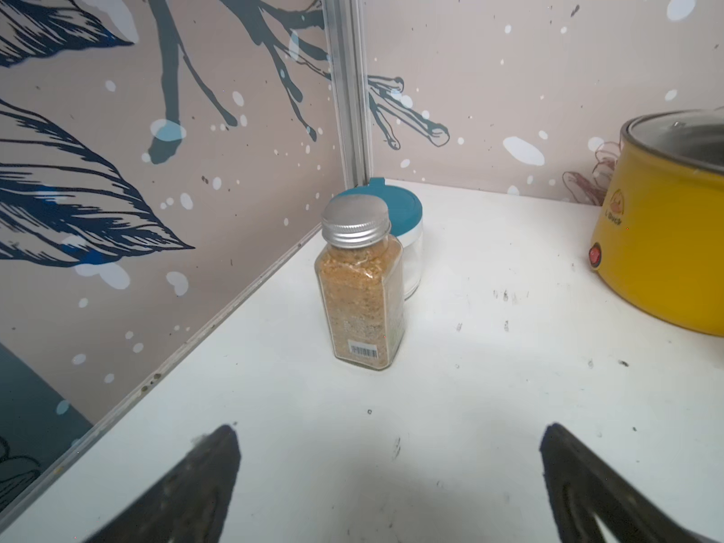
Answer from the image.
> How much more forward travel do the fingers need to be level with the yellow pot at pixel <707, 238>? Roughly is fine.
13 centimeters
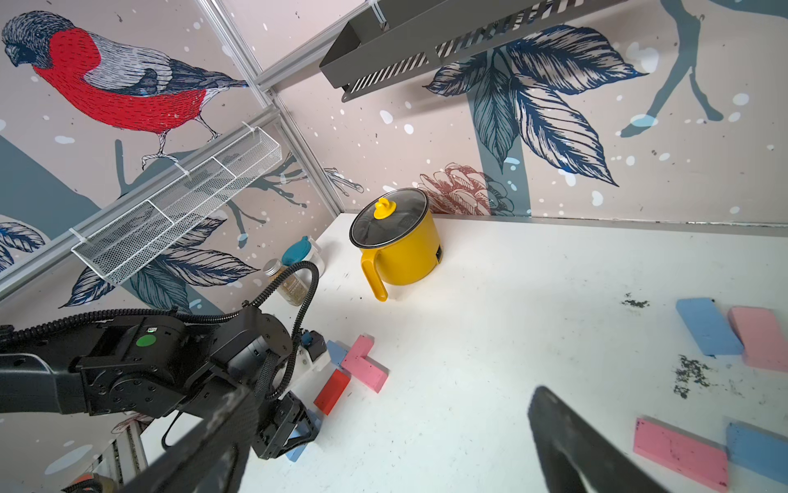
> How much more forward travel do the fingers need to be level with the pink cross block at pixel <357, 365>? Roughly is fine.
27 centimeters
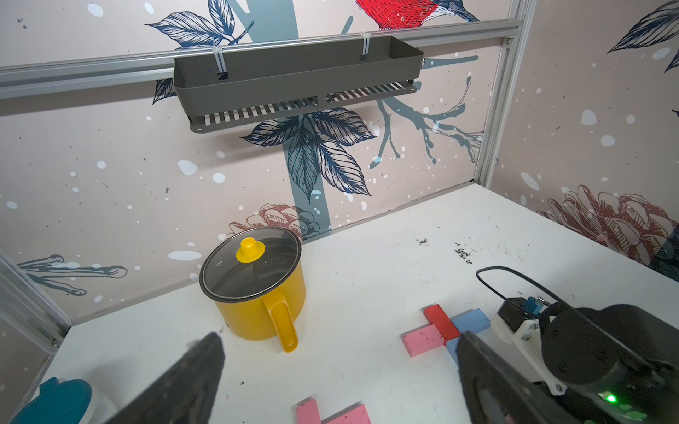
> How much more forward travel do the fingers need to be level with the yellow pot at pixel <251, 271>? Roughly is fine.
24 centimeters
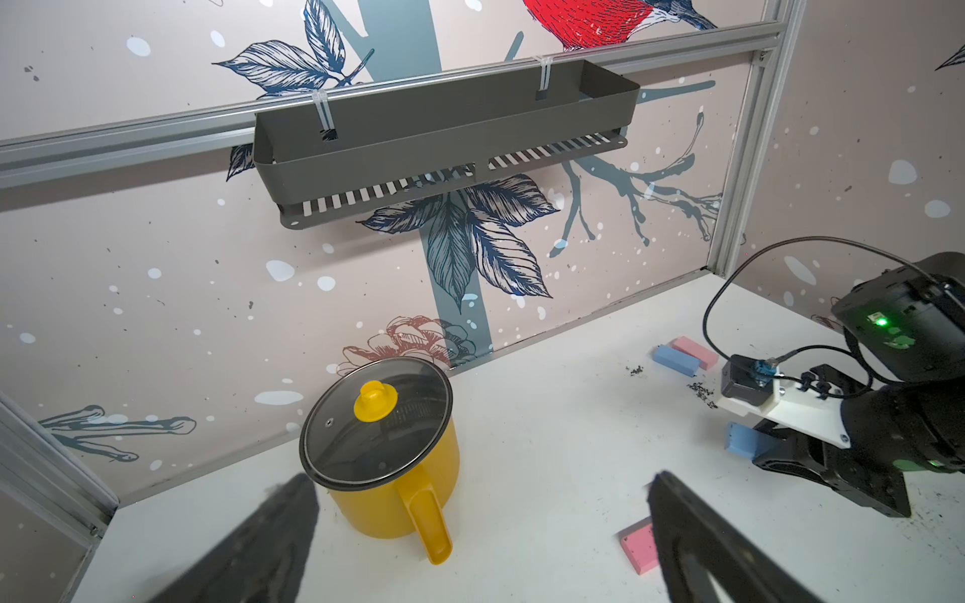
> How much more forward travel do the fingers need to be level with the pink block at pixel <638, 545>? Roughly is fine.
14 centimeters
